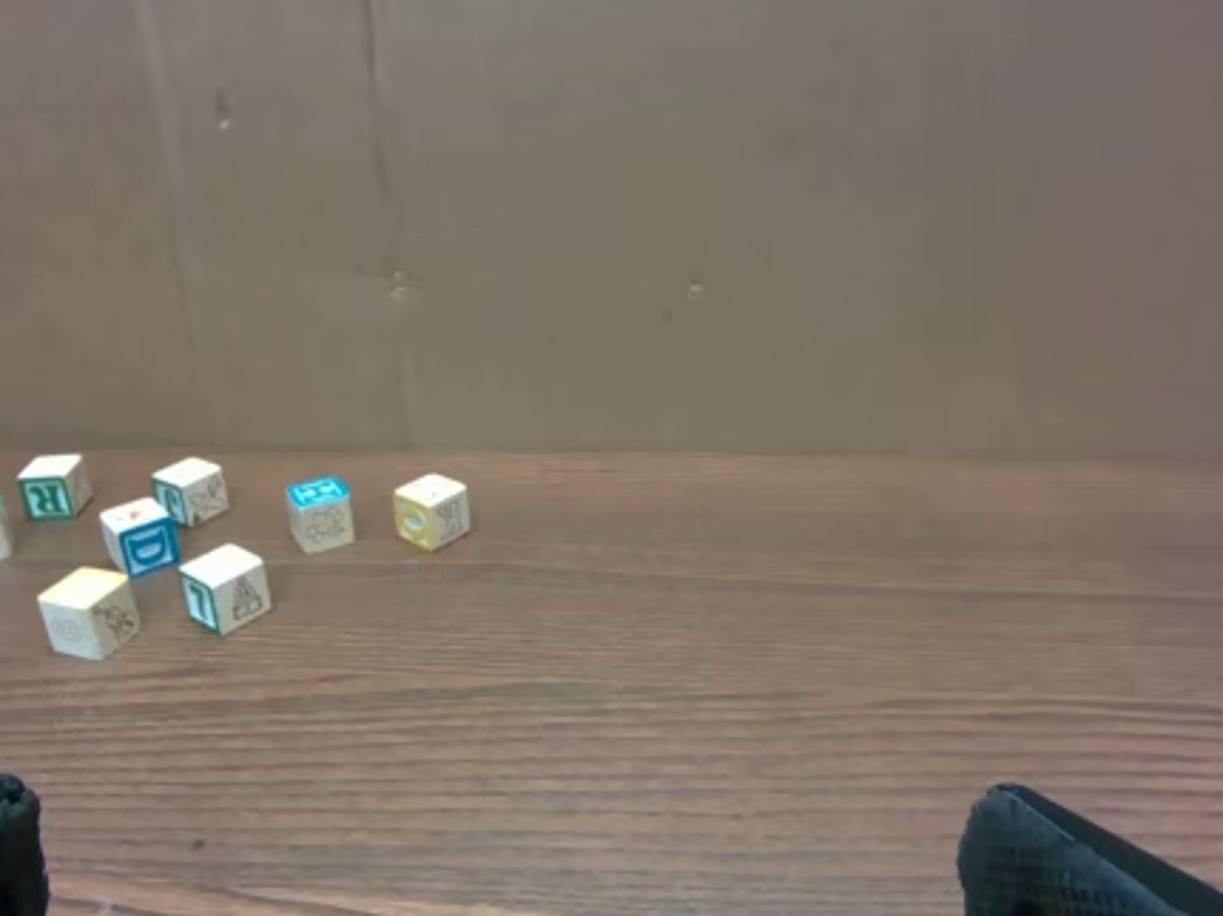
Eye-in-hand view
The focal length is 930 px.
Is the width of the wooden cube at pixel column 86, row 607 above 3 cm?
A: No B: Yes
B: Yes

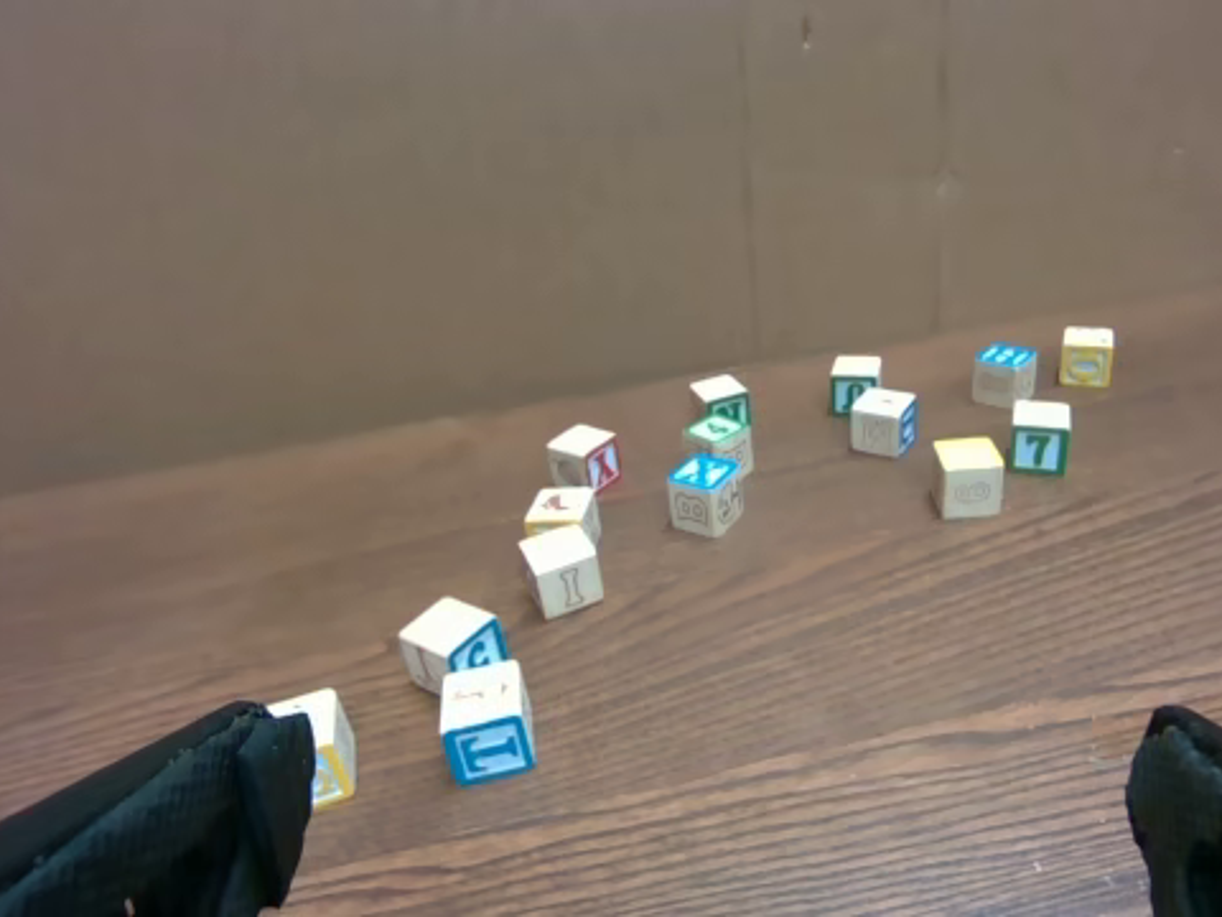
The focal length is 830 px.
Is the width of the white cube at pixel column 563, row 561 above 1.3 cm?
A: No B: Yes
B: Yes

